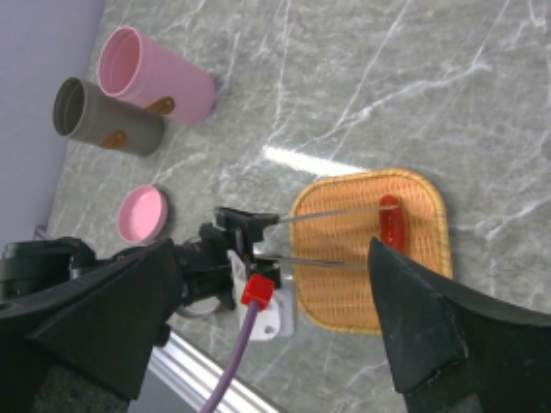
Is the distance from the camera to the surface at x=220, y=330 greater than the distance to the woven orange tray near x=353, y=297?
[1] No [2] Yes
2

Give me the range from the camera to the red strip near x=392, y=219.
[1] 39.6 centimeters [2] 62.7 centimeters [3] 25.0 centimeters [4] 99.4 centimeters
1

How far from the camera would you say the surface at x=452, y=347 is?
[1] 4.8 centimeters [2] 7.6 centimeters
2

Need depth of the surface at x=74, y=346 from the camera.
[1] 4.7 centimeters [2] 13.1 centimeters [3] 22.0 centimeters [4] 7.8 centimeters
4

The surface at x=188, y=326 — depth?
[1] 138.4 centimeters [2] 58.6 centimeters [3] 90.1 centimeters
2

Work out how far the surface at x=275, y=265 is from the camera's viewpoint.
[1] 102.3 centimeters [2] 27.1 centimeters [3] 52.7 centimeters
2

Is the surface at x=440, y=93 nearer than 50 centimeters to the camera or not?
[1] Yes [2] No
1

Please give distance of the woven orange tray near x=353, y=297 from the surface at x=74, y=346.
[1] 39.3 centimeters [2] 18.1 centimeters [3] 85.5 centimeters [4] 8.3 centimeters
1

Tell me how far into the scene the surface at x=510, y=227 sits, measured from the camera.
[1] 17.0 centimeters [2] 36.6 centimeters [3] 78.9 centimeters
2

